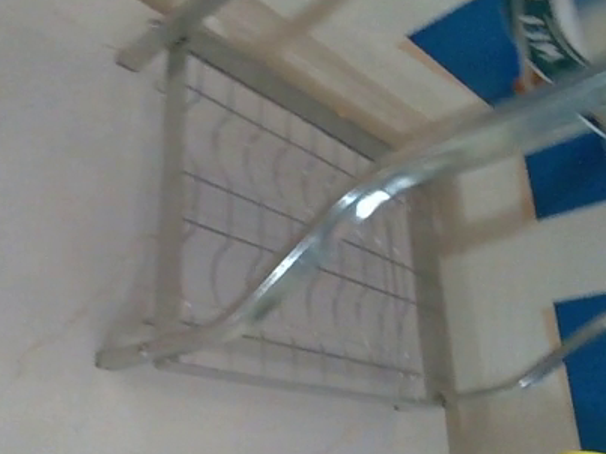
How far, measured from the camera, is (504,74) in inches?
29.29

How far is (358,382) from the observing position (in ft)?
1.913

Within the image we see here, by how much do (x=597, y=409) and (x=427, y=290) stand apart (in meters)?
0.244

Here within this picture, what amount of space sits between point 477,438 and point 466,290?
200mm

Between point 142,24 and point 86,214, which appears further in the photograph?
point 142,24

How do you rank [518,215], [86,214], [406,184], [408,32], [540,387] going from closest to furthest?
[406,184]
[86,214]
[408,32]
[540,387]
[518,215]

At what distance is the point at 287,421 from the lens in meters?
0.534

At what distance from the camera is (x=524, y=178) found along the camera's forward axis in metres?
0.845

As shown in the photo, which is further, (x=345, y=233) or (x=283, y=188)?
(x=283, y=188)

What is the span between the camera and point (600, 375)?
0.722 metres

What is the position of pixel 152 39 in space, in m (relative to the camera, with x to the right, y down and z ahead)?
(-0.121, -0.150, 0.474)

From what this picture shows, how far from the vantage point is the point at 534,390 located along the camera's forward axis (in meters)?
0.763

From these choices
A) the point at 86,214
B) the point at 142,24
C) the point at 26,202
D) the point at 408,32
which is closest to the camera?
the point at 26,202

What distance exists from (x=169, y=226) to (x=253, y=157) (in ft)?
0.515

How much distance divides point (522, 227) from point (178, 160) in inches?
21.56

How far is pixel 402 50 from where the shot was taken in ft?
2.239

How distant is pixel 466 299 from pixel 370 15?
0.422 metres

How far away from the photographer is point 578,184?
0.798 metres

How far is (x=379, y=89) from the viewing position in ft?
2.455

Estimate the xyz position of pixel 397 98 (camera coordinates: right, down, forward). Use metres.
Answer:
(0.116, -0.160, 0.770)

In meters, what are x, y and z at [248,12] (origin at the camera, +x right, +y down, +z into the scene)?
(-0.056, -0.214, 0.604)

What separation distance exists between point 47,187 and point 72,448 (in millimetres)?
186

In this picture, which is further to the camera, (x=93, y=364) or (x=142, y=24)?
(x=142, y=24)
